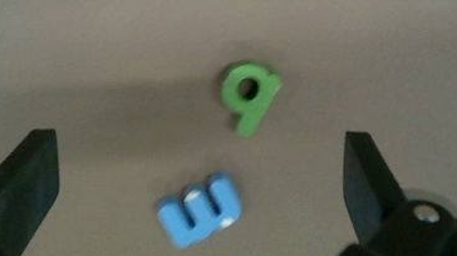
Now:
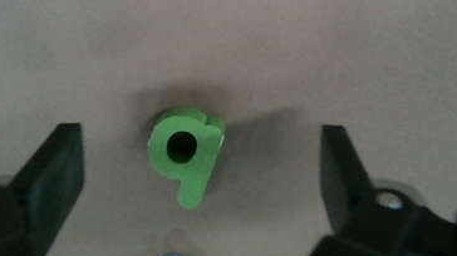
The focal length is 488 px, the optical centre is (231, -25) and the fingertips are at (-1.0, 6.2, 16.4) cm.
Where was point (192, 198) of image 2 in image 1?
[249, 128]
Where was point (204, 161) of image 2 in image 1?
[262, 102]
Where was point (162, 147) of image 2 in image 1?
[234, 87]
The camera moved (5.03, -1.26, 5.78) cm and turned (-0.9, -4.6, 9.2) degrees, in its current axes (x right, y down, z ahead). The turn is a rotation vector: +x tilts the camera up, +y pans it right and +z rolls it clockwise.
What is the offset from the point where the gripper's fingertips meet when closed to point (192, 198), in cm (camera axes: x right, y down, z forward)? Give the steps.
Same point in image 1: (249, 128)
Lens distortion: small
Without the rotation = (249, 128) rotated by (0.9, 4.6, -9.2) degrees = (312, 113)
Shift in x = 312 - 192 = 120 px
Pixels from centre = 312 - 231 = 81 px
Depth = (focal length * move right - pixels from centre * move ahead) / shift = (488 * 5.03 - 81 * 5.78) / 120 = (2454.64 - 468.18) / 120 = 1986.46 / 120 = 16.6 cm
Right of the camera = (x - centre x) * depth / focal length = (192 - 231) * 16.6 / 488 = -1.3 cm
Down from the camera = (y - centre y) * depth / focal length = (198 - (-25)) * 16.6 / 488 = 7.6 cm
Offset = (right, down, depth) - fingertips = (-1.3, 7.6, 16.6) - (-1.0, 6.2, 16.4) = (-0.3, 1.4, 0.2) cm
If I closed now, would that point be between the fingertips? maybe
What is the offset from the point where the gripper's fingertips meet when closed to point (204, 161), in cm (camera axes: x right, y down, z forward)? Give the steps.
Same point in image 1: (262, 102)
Lens distortion: small
Without the rotation = (262, 102) rotated by (0.9, 4.6, -9.2) degrees = (321, 85)
Shift in x = 321 - 204 = 117 px
Pixels from centre = 321 - 231 = 90 px
Depth = (focal length * move right - pixels from centre * move ahead) / shift = (488 * 5.03 - 90 * 5.78) / 117 = (2454.64 - 520.2) / 117 = 1934.44 / 117 = 16.5 cm
Right of the camera = (x - centre x) * depth / focal length = (204 - 231) * 16.5 / 488 = -0.9 cm
Down from the camera = (y - centre y) * depth / focal length = (161 - (-25)) * 16.5 / 488 = 6.3 cm
Offset = (right, down, depth) - fingertips = (-0.9, 6.3, 16.5) - (-1.0, 6.2, 16.4) = (0.1, 0.1, 0.1) cm
If I closed now, would that point be between the fingertips? yes
